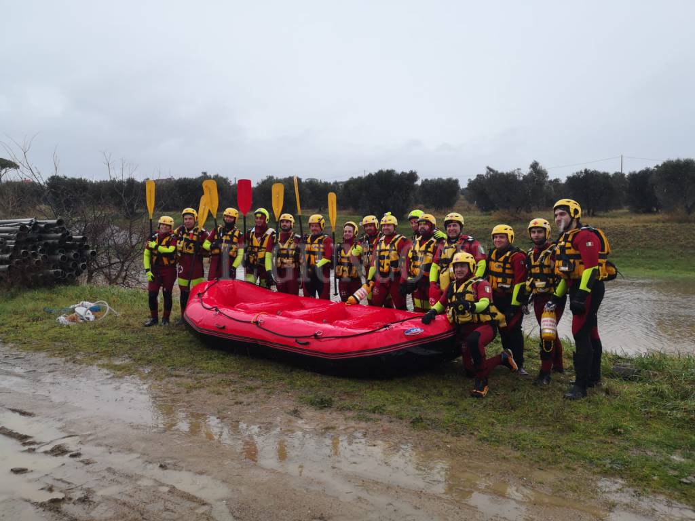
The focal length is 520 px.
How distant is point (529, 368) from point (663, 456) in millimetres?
1866

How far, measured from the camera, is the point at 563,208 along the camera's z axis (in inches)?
175

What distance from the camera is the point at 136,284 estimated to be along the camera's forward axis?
1210 cm

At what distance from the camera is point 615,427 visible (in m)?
3.66

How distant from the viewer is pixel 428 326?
459 cm

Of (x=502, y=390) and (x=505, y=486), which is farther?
(x=502, y=390)

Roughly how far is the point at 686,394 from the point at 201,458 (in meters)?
3.80

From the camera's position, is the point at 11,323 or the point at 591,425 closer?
the point at 591,425

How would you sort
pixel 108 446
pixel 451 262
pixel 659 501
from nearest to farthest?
1. pixel 659 501
2. pixel 108 446
3. pixel 451 262

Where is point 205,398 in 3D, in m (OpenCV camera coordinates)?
(-1.19, 1.15, 4.35)

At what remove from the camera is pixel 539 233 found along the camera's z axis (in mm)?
4633

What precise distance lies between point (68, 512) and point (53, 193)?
38.9 ft

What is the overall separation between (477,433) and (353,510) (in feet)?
4.30

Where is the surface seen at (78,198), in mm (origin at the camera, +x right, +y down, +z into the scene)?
(-6281, -1449, 12172)

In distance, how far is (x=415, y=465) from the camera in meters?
3.14

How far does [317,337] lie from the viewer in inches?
189

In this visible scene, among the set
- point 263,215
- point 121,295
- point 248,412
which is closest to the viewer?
point 248,412

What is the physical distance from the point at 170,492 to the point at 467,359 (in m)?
2.82

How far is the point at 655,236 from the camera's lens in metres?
17.4

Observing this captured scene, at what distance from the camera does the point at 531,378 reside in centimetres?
476

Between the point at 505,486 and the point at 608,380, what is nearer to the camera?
the point at 505,486

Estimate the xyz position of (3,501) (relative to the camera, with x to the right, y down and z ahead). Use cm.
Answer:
(-177, 124, 268)

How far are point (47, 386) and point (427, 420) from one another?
337 cm
